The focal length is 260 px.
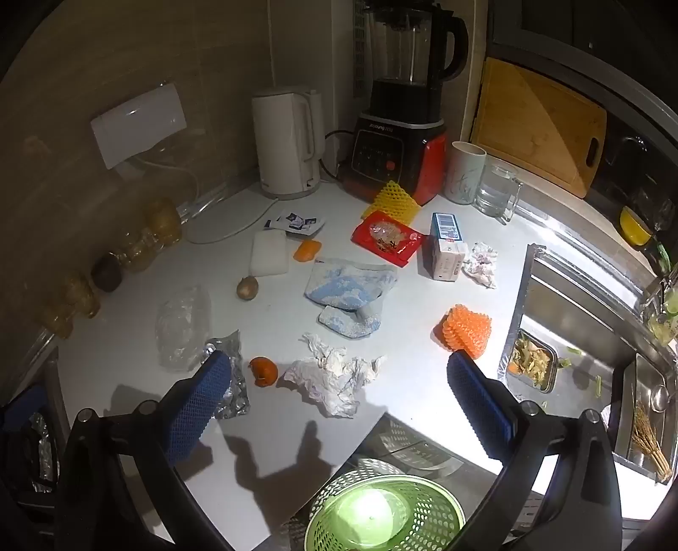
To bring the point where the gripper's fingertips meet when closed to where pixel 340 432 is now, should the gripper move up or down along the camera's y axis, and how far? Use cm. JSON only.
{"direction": "down", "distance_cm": 13.4}

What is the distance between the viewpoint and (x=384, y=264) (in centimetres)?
41.9

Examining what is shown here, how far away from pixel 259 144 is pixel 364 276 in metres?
0.373

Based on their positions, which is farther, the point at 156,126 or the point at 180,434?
the point at 156,126

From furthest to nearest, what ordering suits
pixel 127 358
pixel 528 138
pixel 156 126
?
pixel 528 138 > pixel 156 126 > pixel 127 358

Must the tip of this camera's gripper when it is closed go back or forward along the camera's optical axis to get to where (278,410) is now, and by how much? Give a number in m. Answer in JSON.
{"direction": "forward", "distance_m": 0.145}

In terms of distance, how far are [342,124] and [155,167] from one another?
17.25 inches

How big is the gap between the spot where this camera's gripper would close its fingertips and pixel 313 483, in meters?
0.201

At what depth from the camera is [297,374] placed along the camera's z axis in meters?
0.266

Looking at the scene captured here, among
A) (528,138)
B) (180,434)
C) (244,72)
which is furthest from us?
(528,138)

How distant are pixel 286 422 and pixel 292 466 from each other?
5.4cm

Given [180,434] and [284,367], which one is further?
[284,367]

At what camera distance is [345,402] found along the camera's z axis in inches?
10.67

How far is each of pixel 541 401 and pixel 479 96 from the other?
2.632 feet

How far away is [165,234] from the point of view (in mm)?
464

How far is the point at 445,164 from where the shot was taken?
21.48 inches

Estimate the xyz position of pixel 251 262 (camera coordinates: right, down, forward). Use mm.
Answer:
(-142, -28, 415)

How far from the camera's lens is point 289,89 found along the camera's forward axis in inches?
15.84

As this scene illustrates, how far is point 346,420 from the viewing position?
0.267 m

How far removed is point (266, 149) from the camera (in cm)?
50.0

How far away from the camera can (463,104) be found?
18.59 inches

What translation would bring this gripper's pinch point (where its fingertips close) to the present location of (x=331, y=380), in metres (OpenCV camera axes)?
(-0.009, 0.077, 0.150)

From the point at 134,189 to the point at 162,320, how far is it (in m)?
0.290

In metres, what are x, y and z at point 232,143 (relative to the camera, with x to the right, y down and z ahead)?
(-0.264, -0.341, 0.552)

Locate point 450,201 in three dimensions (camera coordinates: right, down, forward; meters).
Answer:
(0.271, -0.188, 0.573)

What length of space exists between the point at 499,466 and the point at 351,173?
0.602 meters
